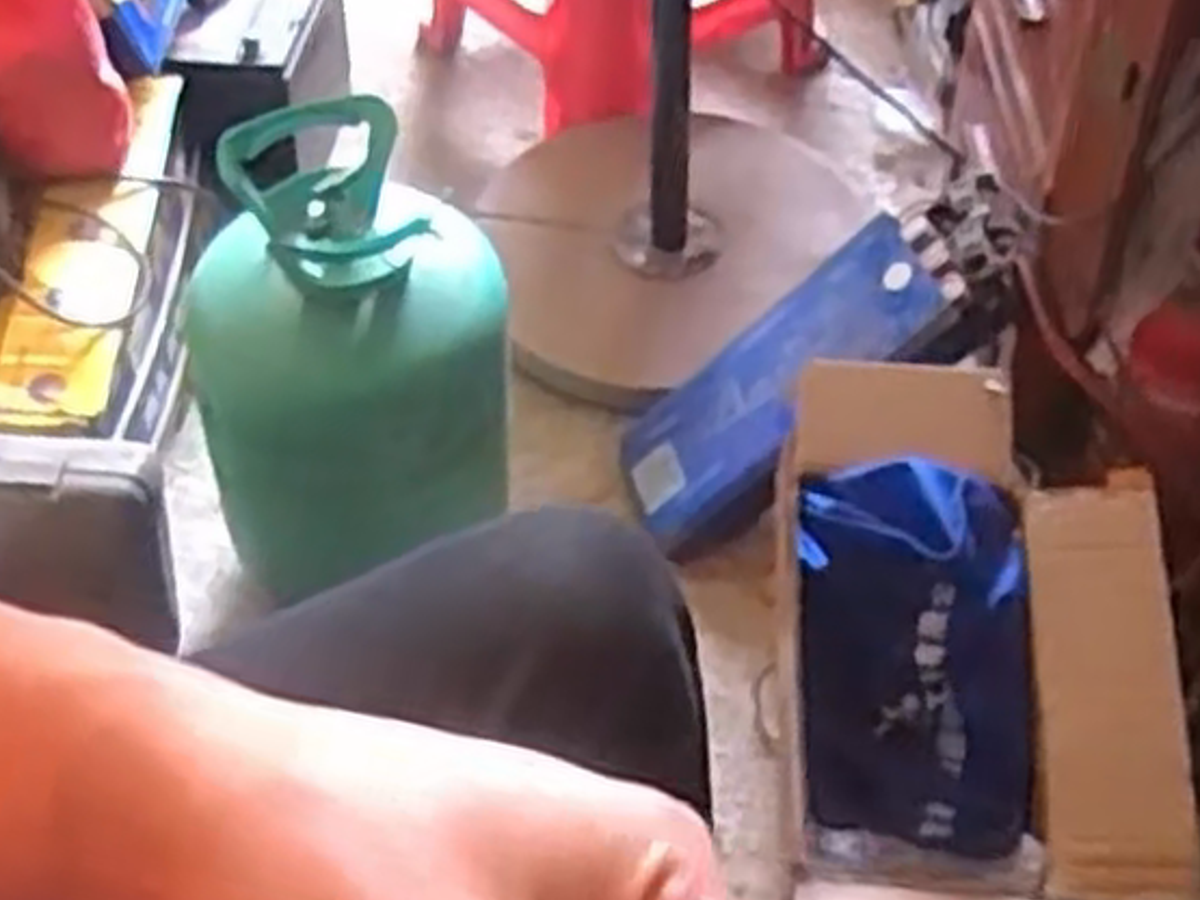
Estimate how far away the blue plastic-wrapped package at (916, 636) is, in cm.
96.1
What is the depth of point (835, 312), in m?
1.26
